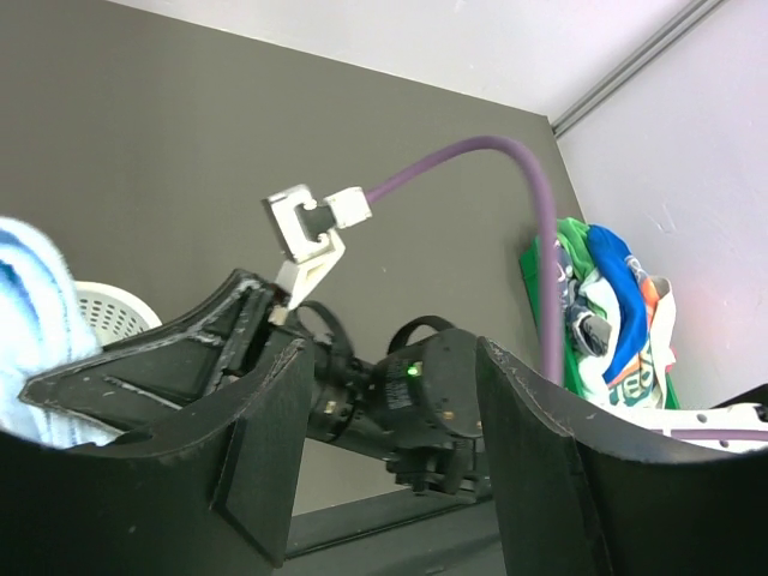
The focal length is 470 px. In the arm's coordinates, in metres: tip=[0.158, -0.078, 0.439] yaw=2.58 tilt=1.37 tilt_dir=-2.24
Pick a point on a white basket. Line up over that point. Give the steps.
White basket: at (115, 315)
Going straight down, the gripper lands at: (203, 469)
Offset right in the picture: about -0.114 m
Offset up in the picture: about 0.130 m
Picture right, in the arm's axes = (cos(yaw), sin(yaw)) = (cos(2.58), sin(2.58)) = (-0.846, 0.533)
Picture up, in the arm's axes = (-sin(yaw), cos(yaw)) = (-0.533, -0.846)
Move = offset right * picture right + offset up * picture up = -0.114 * (-0.846, 0.533) + 0.130 * (-0.533, -0.846) = (0.027, -0.171) m
Goal = tip + move = (0.158, -0.078) + (0.027, -0.171) = (0.185, -0.249) m
Length of the move = sqrt(0.027^2 + (-0.171)^2) = 0.173 m
Lined up already (within 0.02 m)? 0.173 >= 0.02, so no
